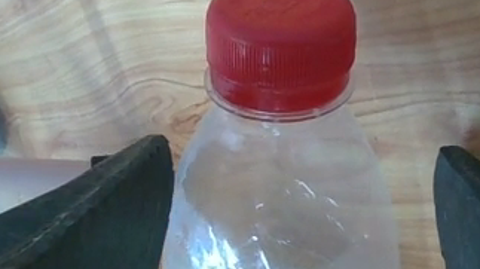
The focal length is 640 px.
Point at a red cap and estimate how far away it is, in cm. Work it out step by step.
Position in the image: (278, 18)
Endpoints: (207, 45), (354, 45)
Size in pixels = 354 − 207 = 147 px
Physical size ≈ 2.9 cm
Distance = focal length × physical size / size in pixels = 640 × 2.9 / 147 = 12.6 cm
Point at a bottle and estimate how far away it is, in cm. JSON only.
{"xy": [283, 235], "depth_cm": 13.8}
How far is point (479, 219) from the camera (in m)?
0.103
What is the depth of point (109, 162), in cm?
12.5
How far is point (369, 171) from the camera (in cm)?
14.6
